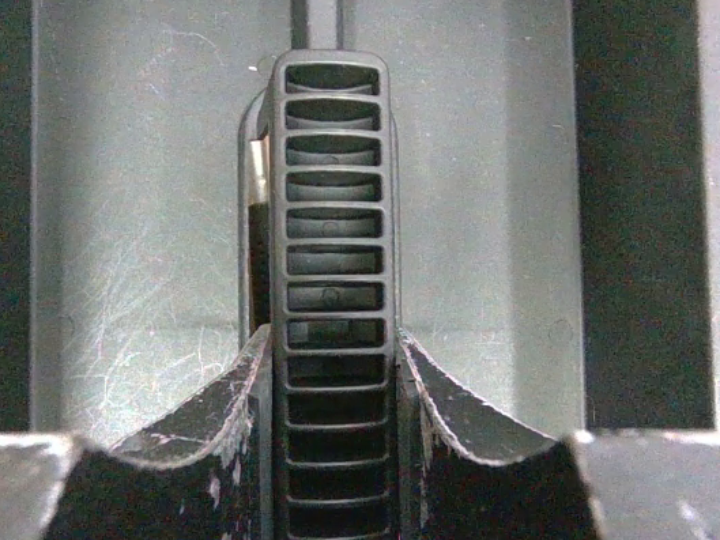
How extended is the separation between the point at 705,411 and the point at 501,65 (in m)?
0.12

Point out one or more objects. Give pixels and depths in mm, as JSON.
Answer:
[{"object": "black inner tray", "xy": [143, 193], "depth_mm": 165}]

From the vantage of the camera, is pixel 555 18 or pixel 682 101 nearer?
pixel 682 101

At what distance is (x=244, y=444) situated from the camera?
73mm

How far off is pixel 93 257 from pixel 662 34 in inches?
6.92

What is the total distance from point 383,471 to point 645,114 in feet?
0.40

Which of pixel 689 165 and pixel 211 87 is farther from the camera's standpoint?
pixel 211 87

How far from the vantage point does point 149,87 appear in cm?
16.7

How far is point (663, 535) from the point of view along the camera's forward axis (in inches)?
1.23

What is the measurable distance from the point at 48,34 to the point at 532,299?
0.574 ft

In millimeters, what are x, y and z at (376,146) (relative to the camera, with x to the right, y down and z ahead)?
(4, -28, 122)

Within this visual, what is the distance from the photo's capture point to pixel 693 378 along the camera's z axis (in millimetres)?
134

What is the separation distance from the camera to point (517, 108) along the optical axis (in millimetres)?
178

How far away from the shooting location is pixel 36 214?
158 millimetres

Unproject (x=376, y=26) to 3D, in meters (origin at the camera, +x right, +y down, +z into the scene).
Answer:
(0.005, -0.079, 0.174)

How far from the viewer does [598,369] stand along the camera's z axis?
168mm

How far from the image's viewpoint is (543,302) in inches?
6.89

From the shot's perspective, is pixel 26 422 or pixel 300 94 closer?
pixel 300 94
